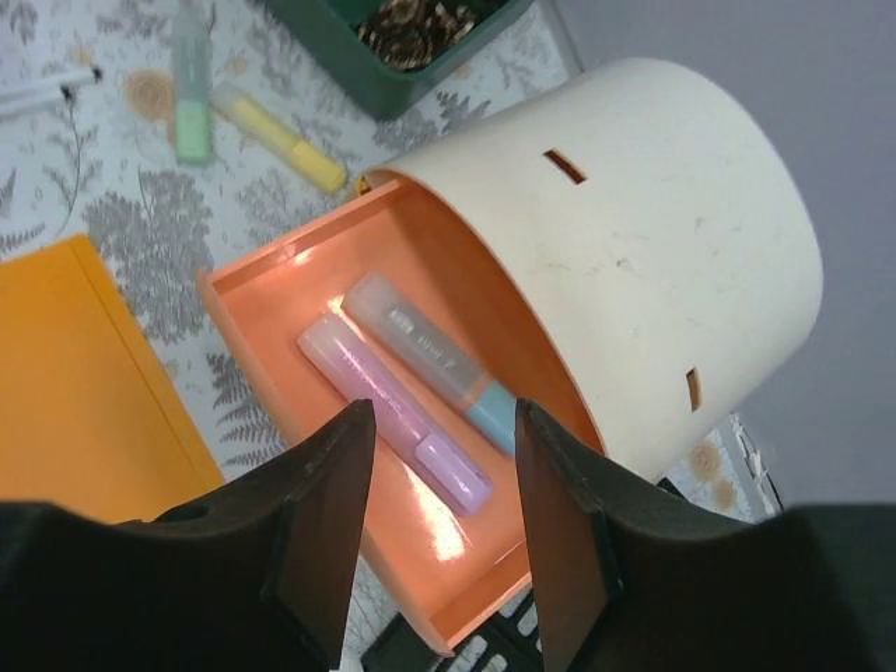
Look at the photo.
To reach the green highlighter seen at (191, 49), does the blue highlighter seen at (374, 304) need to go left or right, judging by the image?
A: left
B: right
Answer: A
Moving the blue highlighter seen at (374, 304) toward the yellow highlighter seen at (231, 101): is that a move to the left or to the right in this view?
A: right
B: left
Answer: B
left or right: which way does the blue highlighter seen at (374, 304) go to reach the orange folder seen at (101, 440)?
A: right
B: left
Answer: B
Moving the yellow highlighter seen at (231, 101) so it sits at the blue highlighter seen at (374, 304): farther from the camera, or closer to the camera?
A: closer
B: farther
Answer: A
